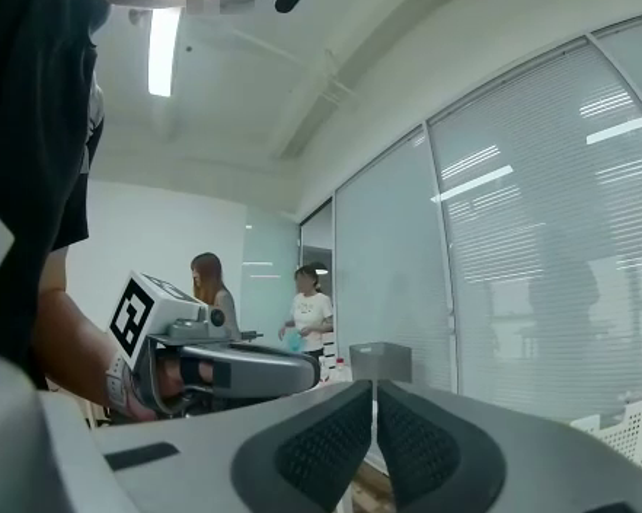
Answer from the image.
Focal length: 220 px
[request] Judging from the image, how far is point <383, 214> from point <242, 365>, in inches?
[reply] About 56.8 in.
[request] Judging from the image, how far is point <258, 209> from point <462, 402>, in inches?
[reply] About 114.0 in.
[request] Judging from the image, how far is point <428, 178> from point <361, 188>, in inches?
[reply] About 25.9 in.
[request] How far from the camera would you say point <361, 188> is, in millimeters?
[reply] About 1724 mm.
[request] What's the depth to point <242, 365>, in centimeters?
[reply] About 13.8 cm.
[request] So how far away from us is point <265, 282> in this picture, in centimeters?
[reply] About 259.0 cm.
